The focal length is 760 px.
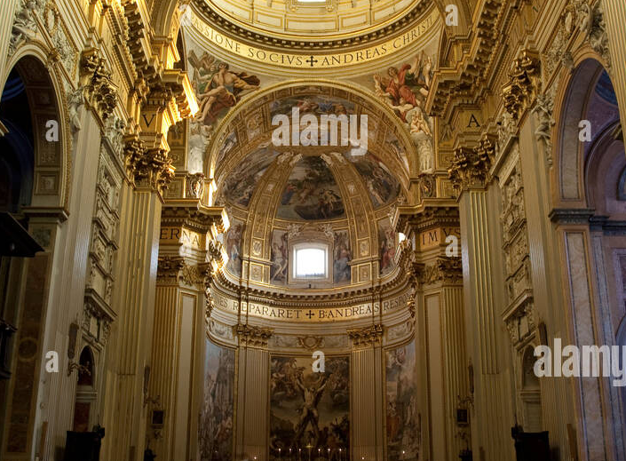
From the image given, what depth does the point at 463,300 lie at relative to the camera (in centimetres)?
2180

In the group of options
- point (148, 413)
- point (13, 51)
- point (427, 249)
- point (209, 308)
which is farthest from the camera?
point (209, 308)

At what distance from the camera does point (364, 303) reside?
35.0 m

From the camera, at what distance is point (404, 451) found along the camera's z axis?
3122cm

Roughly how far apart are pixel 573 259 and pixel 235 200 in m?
23.4

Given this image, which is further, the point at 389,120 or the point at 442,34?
the point at 389,120

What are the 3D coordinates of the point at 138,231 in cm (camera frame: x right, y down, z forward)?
(-406, 1, 1767)

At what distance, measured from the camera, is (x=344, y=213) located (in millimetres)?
36405

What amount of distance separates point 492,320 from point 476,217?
2476 mm

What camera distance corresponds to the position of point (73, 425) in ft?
46.0

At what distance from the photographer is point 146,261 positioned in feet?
57.7

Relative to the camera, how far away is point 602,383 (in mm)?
12211

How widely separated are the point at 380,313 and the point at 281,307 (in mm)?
4667

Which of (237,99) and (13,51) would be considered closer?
(13,51)

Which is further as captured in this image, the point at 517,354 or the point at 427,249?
the point at 427,249

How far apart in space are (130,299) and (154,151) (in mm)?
3594

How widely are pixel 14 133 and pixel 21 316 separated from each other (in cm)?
367

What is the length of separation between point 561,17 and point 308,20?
18.2 m

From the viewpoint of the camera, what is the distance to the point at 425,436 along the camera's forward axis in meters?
23.3

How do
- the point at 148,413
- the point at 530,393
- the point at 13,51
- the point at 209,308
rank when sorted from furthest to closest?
the point at 209,308 > the point at 148,413 > the point at 530,393 > the point at 13,51

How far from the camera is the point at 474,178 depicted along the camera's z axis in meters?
17.9

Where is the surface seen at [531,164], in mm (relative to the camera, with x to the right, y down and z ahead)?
(4101, -1239, 14106)

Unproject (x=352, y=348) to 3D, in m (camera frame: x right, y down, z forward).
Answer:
(1.80, 5.27, 34.46)
